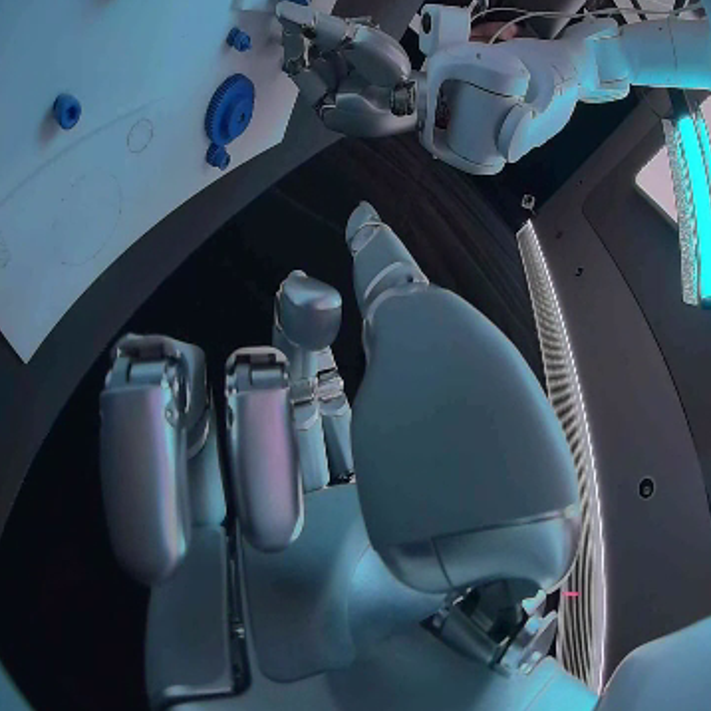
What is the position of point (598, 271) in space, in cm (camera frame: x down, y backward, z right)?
(-44.1, -135.8, 170.8)

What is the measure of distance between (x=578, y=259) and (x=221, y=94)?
2.333 metres

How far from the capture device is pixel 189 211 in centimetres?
26.1

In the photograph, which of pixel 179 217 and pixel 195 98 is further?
pixel 179 217

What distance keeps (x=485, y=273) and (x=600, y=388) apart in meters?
0.905

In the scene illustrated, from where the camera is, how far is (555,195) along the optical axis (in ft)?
6.729

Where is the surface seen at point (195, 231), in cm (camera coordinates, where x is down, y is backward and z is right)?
(-12.5, -29.9, -21.1)

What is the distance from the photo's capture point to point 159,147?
157 millimetres

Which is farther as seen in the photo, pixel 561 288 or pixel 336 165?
pixel 561 288

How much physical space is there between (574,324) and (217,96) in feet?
6.626

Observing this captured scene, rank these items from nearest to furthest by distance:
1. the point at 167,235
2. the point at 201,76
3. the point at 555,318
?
1. the point at 201,76
2. the point at 167,235
3. the point at 555,318

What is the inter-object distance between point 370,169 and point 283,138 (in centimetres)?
96.0

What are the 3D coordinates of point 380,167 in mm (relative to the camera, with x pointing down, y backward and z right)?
(-787, -1257, 124)

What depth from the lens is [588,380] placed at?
1.193 meters

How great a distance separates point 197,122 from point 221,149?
0.043m

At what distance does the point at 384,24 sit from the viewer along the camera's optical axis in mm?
351

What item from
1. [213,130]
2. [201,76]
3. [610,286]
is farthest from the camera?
[610,286]

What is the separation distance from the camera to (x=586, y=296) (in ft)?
4.569

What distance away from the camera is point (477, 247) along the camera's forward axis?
162.6 centimetres

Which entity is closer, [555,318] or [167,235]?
[167,235]

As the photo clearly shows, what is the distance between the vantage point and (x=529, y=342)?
1.553m

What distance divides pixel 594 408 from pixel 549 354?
1.603ft

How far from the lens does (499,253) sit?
1872 millimetres
